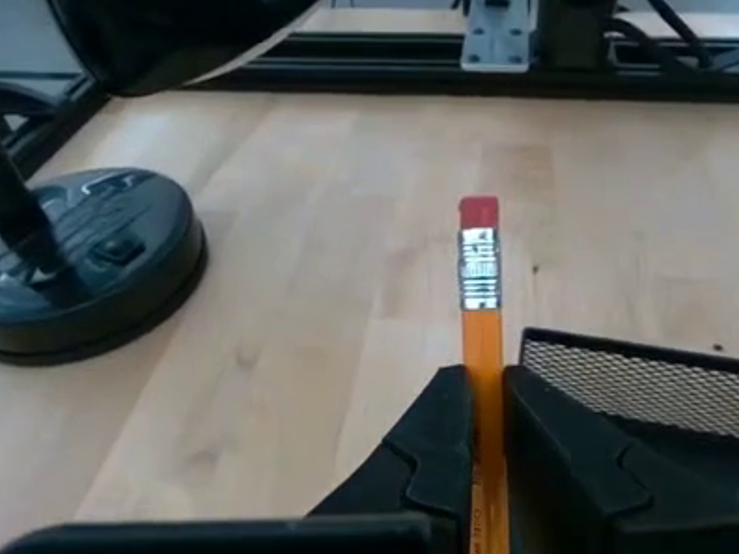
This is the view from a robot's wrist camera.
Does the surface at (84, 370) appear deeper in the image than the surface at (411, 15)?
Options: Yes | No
No
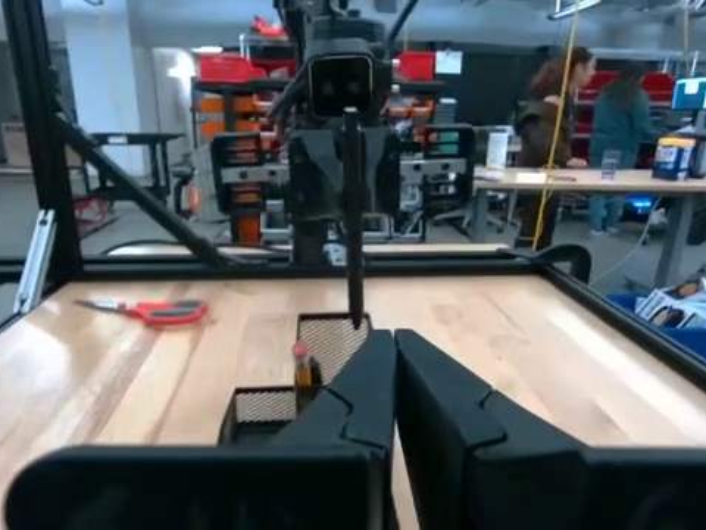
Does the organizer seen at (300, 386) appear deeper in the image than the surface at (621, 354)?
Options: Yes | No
No
